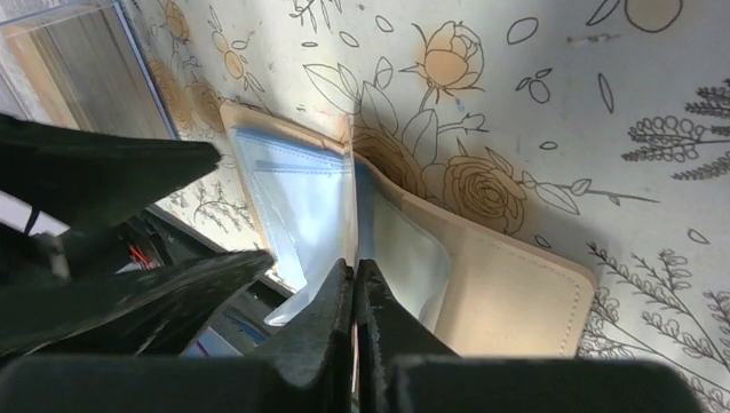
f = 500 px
Input: What's the distance from my viewpoint to pixel (466, 39) (centimeters)?
Output: 11.6 cm
Input: What's the distance from my viewpoint to pixel (570, 130) (centimeters)?
Output: 11.1 cm
Input: What's the distance from my viewpoint to pixel (668, 199) (centimeters)?
Output: 10.3 cm
Input: What's the distance from my viewpoint to pixel (711, 22) (centimeters)?
Output: 8.2 cm
Input: What's the distance from my viewpoint to pixel (356, 6) (centimeters)?
Output: 13.4 cm
Input: What's the distance from my viewpoint to pixel (500, 340) (centimeters)?
Output: 16.6 cm
Input: Estimate the distance between the camera and pixel (572, 328). Give it in centimeters.
Output: 14.1 cm
